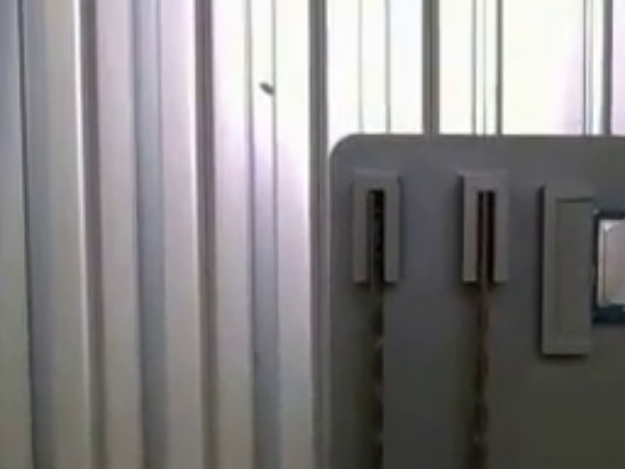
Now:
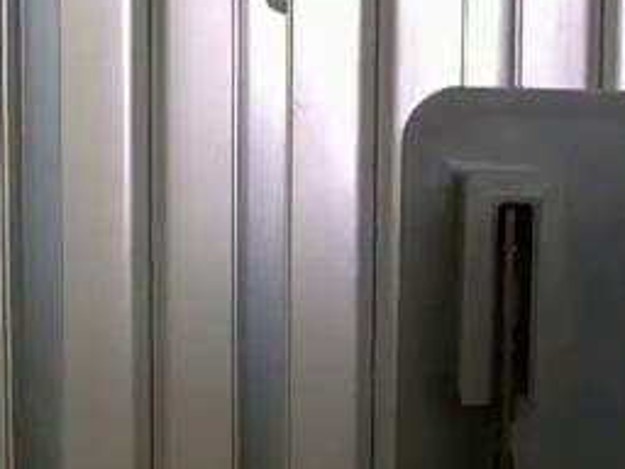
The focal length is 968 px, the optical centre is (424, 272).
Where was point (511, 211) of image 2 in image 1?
[373, 193]
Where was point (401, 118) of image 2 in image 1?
[329, 151]
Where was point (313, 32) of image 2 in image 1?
[286, 108]
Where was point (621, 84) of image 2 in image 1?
[439, 130]
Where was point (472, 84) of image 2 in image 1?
[367, 131]
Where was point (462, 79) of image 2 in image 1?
[360, 129]
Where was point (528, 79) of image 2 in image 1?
[392, 128]
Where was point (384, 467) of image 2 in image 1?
[325, 323]
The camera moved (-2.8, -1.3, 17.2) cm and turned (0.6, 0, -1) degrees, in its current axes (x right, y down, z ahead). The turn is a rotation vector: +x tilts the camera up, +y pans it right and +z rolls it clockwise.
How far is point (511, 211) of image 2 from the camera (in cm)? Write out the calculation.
Match in image 1: (373, 193)
Lens distortion: small
Without the rotation = (373, 193) rotated by (-0.6, 0, 1) degrees = (374, 202)
Parallax in x = 374 - 511 = -137 px
Pixels from centre = 374 - 424 = -50 px
Depth = (focal length * move right - pixels from centre * move ahead) / parallax = (968 * (-2.8) - (-50) * 17.2) / (-137) = (-2710.4 - (-860)) / (-137) = -1850.4 / (-137) = 13.5 cm
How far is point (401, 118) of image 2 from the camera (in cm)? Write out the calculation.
Match in image 1: (329, 151)
Lens distortion: small
Without the rotation = (329, 151) rotated by (-0.6, 0, 1) degrees = (331, 160)
Parallax in x = 331 - 401 = -70 px
Pixels from centre = 331 - 424 = -93 px
Depth = (focal length * move right - pixels from centre * move ahead) / parallax = (968 * (-2.8) - (-93) * 17.2) / (-70) = (-2710.4 - (-1599.6)) / (-70) = -1110.8 / (-70) = 15.9 cm
